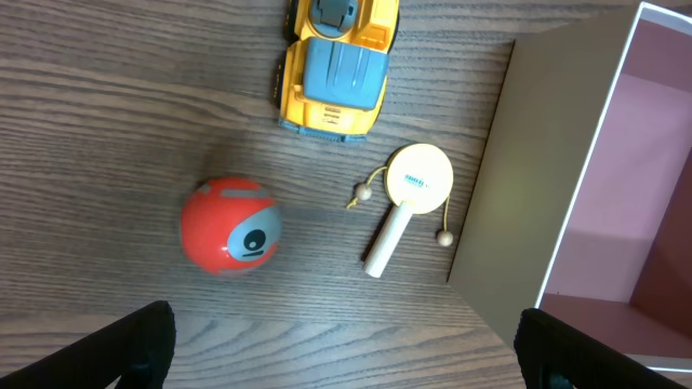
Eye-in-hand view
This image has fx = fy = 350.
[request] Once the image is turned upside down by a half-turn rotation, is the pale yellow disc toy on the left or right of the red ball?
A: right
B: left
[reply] B: left
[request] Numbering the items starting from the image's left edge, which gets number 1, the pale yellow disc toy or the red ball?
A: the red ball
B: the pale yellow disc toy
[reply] A: the red ball
